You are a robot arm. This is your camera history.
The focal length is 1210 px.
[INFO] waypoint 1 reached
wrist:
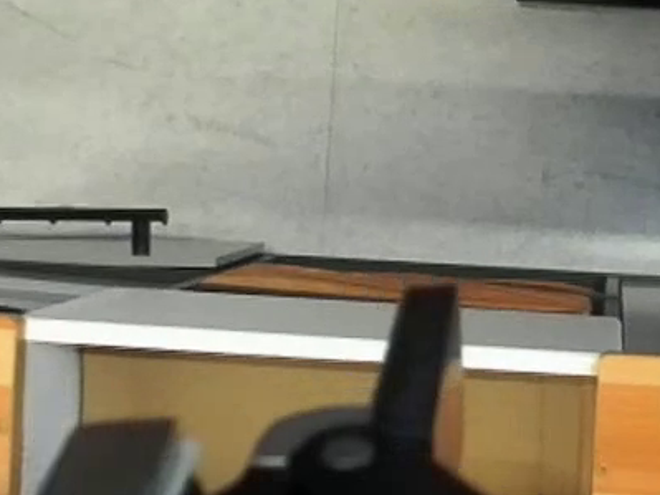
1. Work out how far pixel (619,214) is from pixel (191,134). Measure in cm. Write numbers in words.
forty-eight centimetres
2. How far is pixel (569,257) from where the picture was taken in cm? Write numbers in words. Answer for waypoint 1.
one hundred thirty centimetres
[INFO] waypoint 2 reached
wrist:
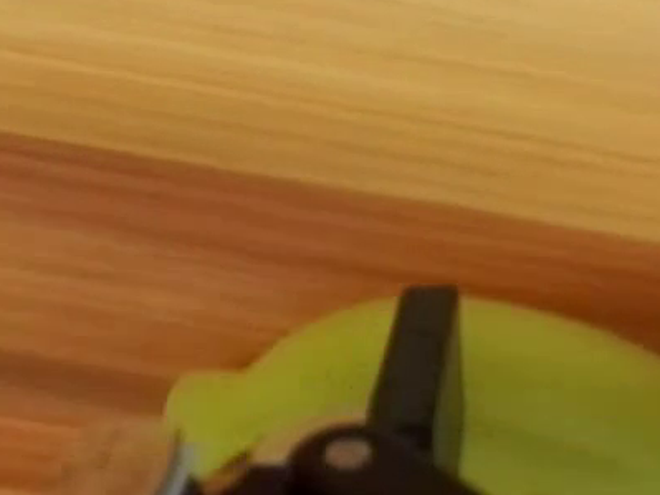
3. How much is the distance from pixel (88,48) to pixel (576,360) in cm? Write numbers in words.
nine centimetres
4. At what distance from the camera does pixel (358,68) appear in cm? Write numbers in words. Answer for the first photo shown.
one hundred thirty-four centimetres
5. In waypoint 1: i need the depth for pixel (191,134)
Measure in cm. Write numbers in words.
one hundred thirty-nine centimetres
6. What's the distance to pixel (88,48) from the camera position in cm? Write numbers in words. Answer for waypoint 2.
twenty-one centimetres
